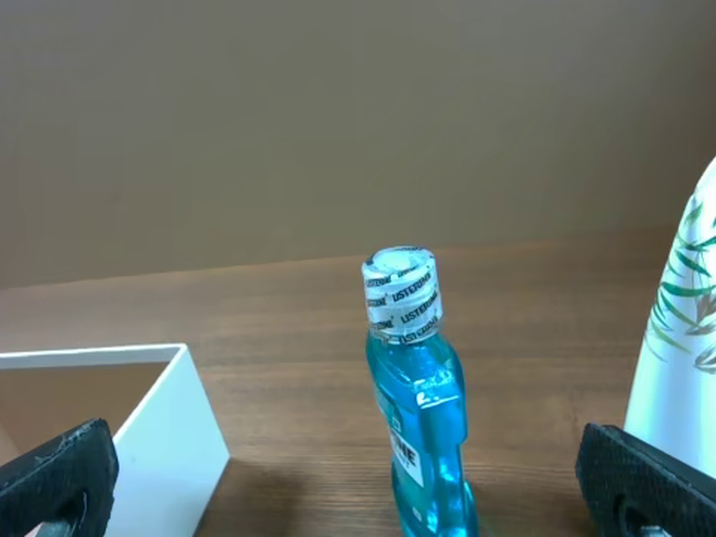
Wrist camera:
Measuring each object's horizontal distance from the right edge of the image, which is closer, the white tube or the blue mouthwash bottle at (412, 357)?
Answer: the white tube
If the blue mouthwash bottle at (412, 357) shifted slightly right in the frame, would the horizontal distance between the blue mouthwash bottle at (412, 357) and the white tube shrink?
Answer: yes
